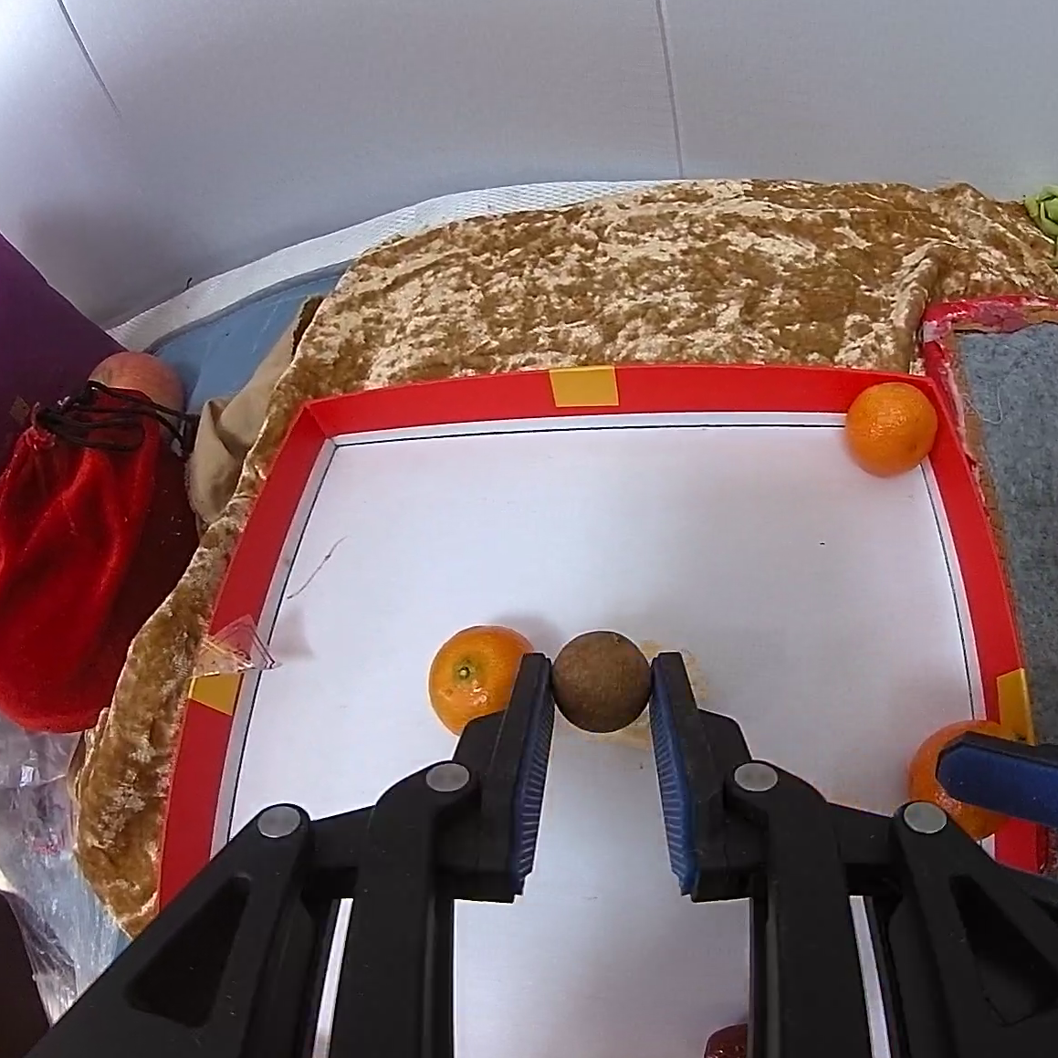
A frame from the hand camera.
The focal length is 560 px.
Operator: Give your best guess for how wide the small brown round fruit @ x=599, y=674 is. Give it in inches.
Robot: 0.8 in
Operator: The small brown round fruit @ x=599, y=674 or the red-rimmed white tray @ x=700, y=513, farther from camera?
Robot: the red-rimmed white tray
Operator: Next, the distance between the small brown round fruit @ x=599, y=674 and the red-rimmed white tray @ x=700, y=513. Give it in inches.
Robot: 3.8 in
